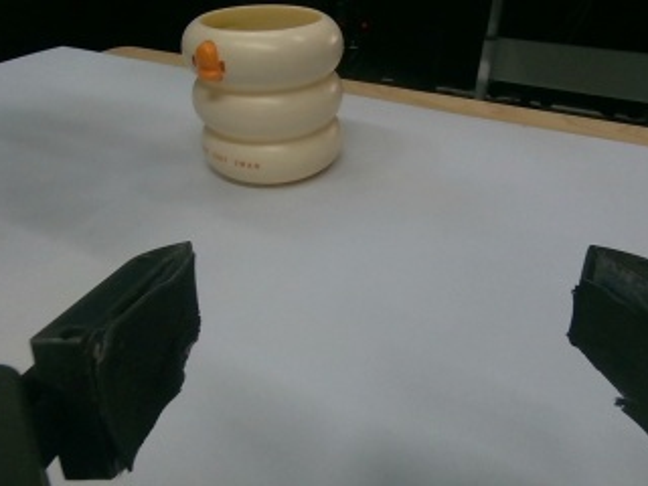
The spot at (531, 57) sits 149.9cm from the camera.
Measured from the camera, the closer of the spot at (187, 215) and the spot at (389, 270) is the spot at (389, 270).
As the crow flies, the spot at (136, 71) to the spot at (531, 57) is 143.4cm.
